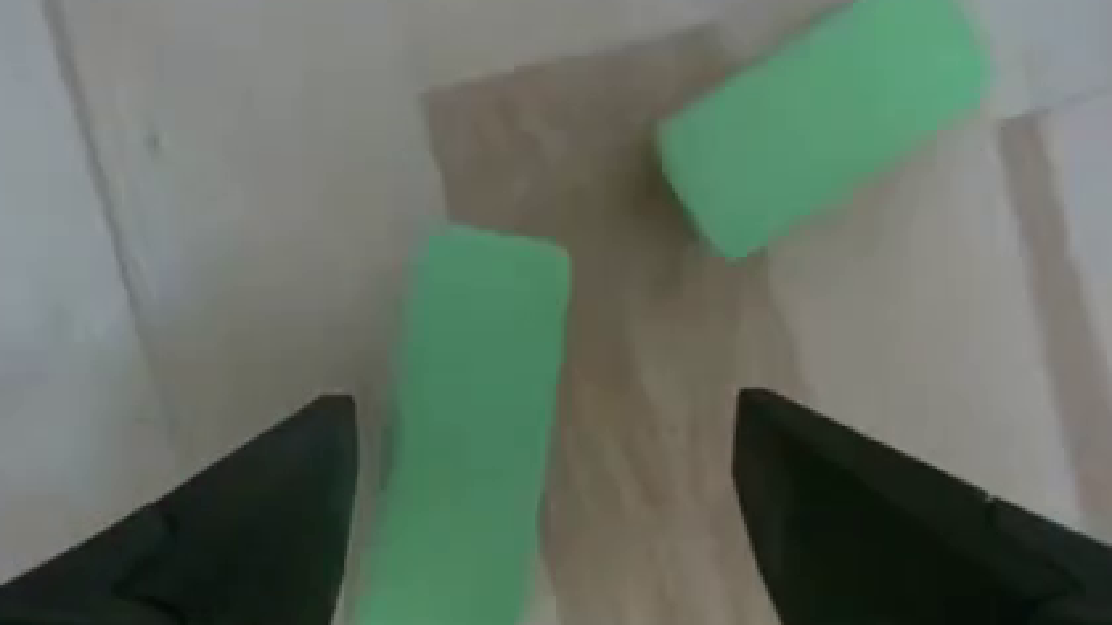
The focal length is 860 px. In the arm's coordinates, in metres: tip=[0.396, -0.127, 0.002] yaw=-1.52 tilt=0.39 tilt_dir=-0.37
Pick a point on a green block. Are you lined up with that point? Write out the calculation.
Green block: pixel (822, 117)
Going straight down, the gripper lands at: (547, 419)
Offset right in the image ≈ 0.040 m
Offset up in the image ≈ 0.042 m
Image right, in the arm's axes = (cos(yaw), sin(yaw)) = (cos(-1.52), sin(-1.52)) = (0.051, -0.999)
Image up, in the arm's axes = (-sin(yaw), cos(yaw)) = (0.999, 0.051)
Move = offset right * image right + offset up * image up = 0.040 * (0.051, -0.999) + 0.042 * (0.999, 0.051) = (0.044, -0.038) m
Target = tip + move = (0.396, -0.127) + (0.044, -0.038) = (0.440, -0.165) m
Length of the move = sqrt(0.044^2 + (-0.038)^2) = 0.058 m
Lined up (within 0.02 m)? 0.058 >= 0.02, so no
